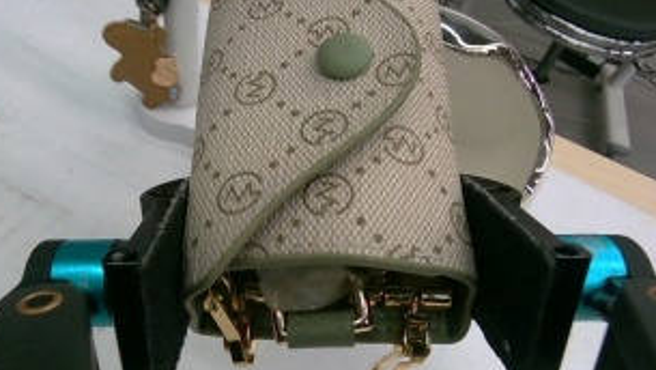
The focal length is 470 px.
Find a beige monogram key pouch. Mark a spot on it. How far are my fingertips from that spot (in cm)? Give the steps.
Where the fingertips would meet: pixel (324, 263), depth ≈ 11.2 cm
Beige monogram key pouch: pixel (328, 198), depth ≈ 8.9 cm
Forward = object depth − fingertip depth = 8.9 − 11.2 = -2.3 cm
Right of the fingertips ≈ -0.1 cm
Down from the fingertips ≈ -1.4 cm
Straight-line distance = √(forward² + right² + down²) = √((-2.3)² + (-0.1)² + (-1.4)²) = 2.7 cm
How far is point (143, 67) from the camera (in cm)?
27.4
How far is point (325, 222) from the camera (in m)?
0.09
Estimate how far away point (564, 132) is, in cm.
160.0
